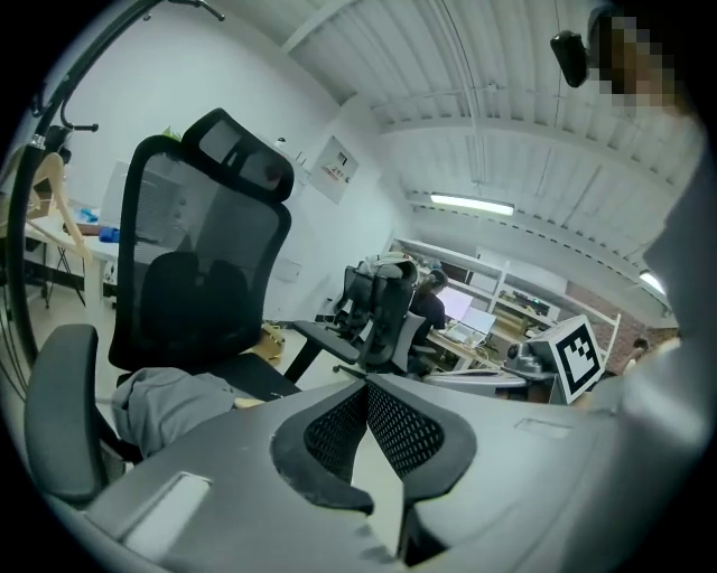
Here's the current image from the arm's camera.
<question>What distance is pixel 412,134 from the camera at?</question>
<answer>Around 1.529 meters</answer>
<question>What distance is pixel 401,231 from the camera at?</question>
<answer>Around 3.040 meters</answer>
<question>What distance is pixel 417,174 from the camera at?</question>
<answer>Around 2.368 meters</answer>
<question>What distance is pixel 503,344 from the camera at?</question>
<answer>Around 1.931 meters</answer>
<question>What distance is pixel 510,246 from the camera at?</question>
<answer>Around 2.362 meters</answer>
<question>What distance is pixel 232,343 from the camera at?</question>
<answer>Around 0.460 meters</answer>
